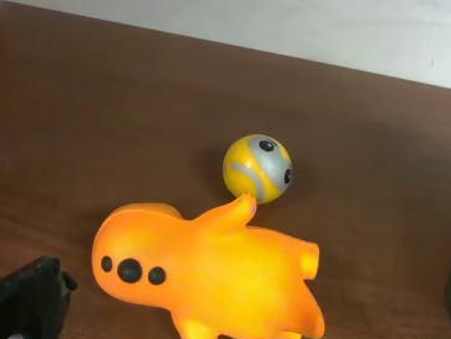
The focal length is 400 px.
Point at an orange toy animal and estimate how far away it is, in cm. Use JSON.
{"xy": [213, 269], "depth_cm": 21.5}
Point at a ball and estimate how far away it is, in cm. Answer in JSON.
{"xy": [256, 162], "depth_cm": 30.7}
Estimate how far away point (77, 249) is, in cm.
28.2
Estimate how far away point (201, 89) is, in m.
0.494
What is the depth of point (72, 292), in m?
0.254
